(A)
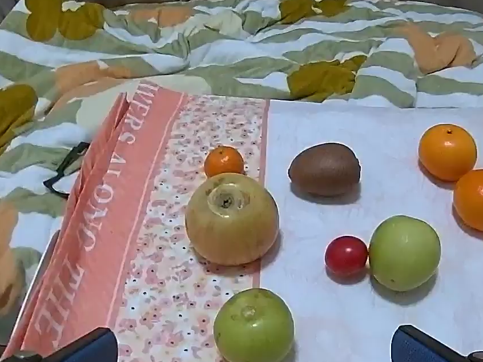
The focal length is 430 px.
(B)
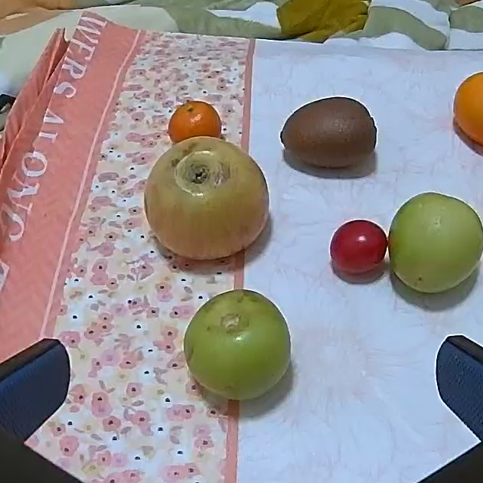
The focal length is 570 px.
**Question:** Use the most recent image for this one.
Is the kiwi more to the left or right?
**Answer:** right

